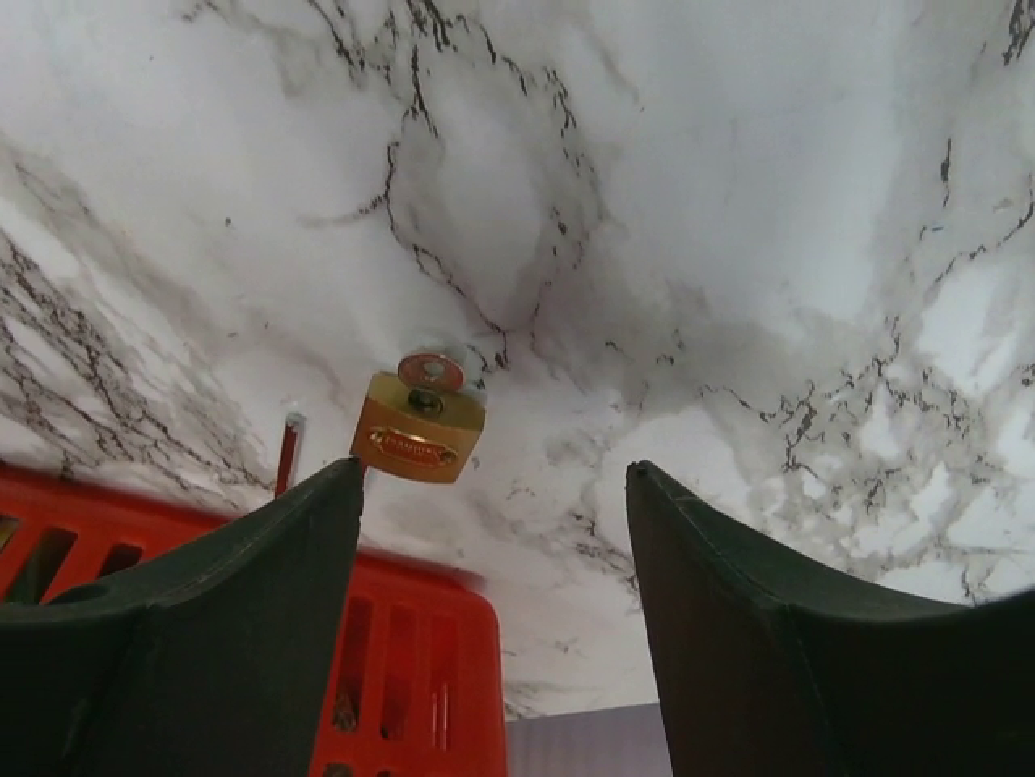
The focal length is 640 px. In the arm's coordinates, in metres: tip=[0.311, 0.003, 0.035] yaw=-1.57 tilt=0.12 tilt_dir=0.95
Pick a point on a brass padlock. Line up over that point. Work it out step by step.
Brass padlock: pixel (418, 433)
Going straight down, the gripper lands at: (505, 403)
Offset right in the picture ≈ -0.020 m
Offset up in the picture ≈ 0.002 m
Picture right, in the arm's axes = (cos(yaw), sin(yaw)) = (cos(-1.57), sin(-1.57)) = (0.001, -1.000)
Picture up, in the arm's axes = (-sin(yaw), cos(yaw)) = (1.000, 0.001)
Move = offset right * picture right + offset up * picture up = -0.020 * (0.001, -1.000) + 0.002 * (1.000, 0.001) = (0.002, 0.020) m
New position = tip + move = (0.311, 0.003) + (0.002, 0.020) = (0.313, 0.023) m
Length of the move = sqrt(0.002^2 + 0.020^2) = 0.02010 m
Already lined up (within 0.02 m)? 0.02010 >= 0.02, so no
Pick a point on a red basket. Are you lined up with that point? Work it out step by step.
Red basket: pixel (414, 688)
Going straight down, the gripper lands at: (505, 403)
Offset right in the picture ≈ -0.025 m
Offset up in the picture ≈ -0.083 m
Picture right, in the arm's axes = (cos(yaw), sin(yaw)) = (cos(-1.57), sin(-1.57)) = (0.001, -1.000)
Picture up, in the arm's axes = (-sin(yaw), cos(yaw)) = (1.000, 0.001)
Move = offset right * picture right + offset up * picture up = -0.025 * (0.001, -1.000) + (-0.083) * (1.000, 0.001) = (-0.083, 0.025) m
New position = tip + move = (0.311, 0.003) + (-0.083, 0.025) = (0.228, 0.028) m
Length of the move = sqrt((-0.083)^2 + 0.025^2) = 0.087 m
Lined up (within 0.02 m)? 0.087 >= 0.02, so no
